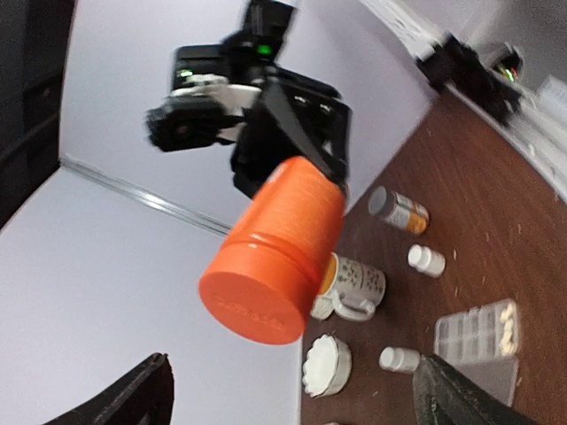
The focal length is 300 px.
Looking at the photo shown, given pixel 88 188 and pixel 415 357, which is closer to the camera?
pixel 415 357

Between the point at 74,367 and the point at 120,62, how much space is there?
0.768 meters

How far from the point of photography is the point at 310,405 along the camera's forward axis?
23.29 inches

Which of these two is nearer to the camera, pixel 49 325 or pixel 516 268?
pixel 516 268

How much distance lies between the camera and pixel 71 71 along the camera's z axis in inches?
24.64

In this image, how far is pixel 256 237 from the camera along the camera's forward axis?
125 millimetres

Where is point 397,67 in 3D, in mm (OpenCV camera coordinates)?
(253, -370, 623)

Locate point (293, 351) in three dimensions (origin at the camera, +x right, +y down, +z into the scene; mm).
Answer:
(5, 377, 808)

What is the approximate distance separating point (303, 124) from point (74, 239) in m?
0.830

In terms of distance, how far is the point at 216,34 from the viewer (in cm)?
59.2

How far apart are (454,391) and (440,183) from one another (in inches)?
19.88

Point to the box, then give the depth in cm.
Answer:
[483, 332], 30.5 cm

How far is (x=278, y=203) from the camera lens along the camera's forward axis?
0.146 metres

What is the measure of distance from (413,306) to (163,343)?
583mm

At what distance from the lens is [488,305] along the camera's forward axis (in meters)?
0.321

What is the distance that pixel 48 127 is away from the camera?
6.806 ft

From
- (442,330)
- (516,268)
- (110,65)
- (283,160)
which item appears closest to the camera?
(283,160)

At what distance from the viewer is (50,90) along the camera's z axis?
1915 millimetres
